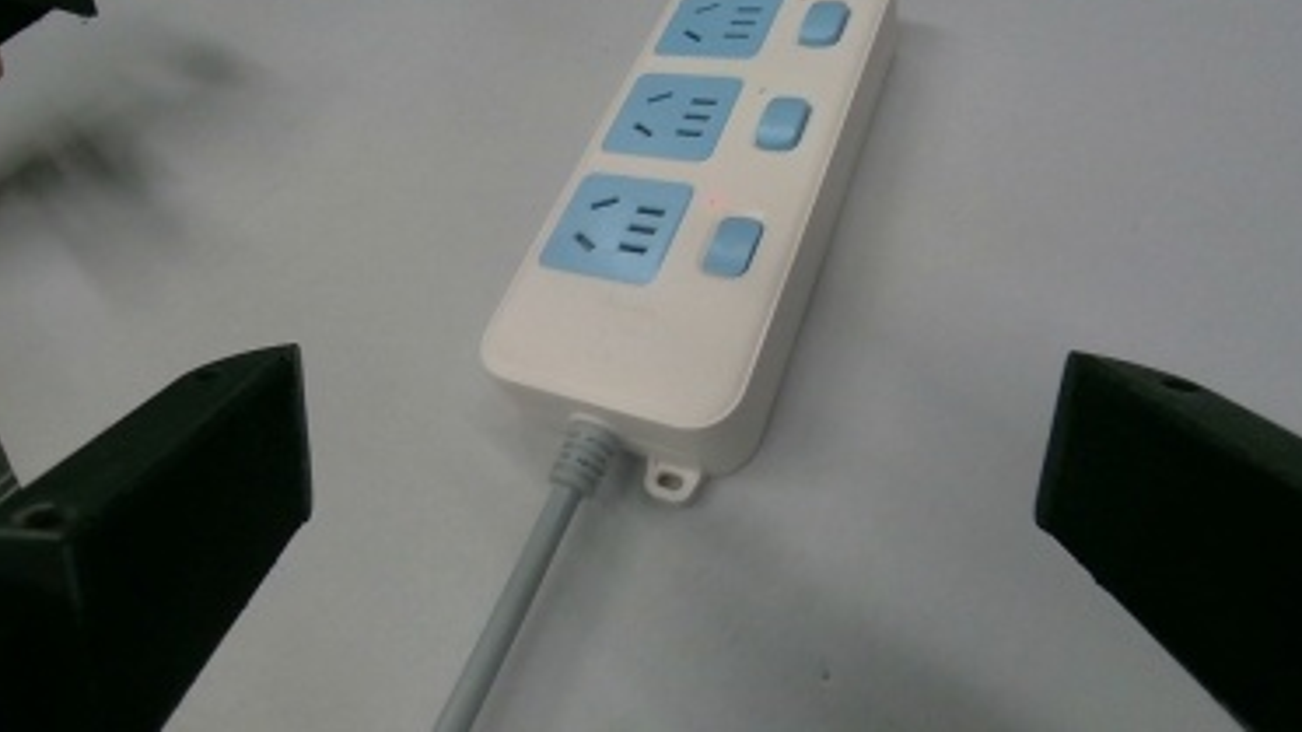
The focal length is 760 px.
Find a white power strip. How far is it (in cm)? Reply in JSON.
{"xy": [642, 323], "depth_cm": 18.2}
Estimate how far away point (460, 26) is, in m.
0.34
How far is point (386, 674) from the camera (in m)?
0.18
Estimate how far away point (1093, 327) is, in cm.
17.7
